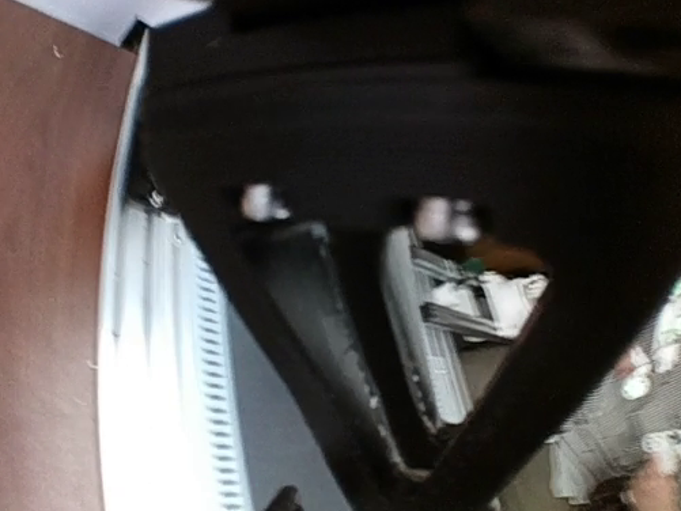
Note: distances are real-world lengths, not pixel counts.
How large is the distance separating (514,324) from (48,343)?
2.844 ft

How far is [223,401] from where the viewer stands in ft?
1.308

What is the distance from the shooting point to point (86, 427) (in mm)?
295

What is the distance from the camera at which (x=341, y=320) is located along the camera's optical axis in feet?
0.239

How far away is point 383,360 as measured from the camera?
7.7 centimetres

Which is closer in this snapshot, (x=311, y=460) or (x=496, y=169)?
(x=496, y=169)

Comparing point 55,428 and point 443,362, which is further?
point 443,362

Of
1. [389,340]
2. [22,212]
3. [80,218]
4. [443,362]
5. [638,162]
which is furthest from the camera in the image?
[443,362]

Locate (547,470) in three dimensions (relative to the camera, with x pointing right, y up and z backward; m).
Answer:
(0.426, -0.450, -0.814)

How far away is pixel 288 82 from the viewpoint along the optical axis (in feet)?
0.150

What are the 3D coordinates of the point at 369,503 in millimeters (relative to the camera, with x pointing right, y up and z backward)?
(4, -44, -73)

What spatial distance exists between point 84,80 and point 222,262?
0.513 meters

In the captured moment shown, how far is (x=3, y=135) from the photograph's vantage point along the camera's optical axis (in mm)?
342

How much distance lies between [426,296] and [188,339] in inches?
18.98

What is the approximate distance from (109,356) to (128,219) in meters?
0.142

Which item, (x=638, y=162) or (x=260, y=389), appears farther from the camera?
(x=260, y=389)

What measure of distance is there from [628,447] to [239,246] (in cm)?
103.3

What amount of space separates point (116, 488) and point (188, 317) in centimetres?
17.5

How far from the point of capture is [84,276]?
35.5cm

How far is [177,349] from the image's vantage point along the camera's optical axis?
1.280 ft

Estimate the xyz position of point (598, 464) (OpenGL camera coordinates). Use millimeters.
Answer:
(558, -456, -816)

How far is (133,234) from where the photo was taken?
414mm

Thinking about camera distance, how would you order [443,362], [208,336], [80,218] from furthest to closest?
1. [443,362]
2. [208,336]
3. [80,218]
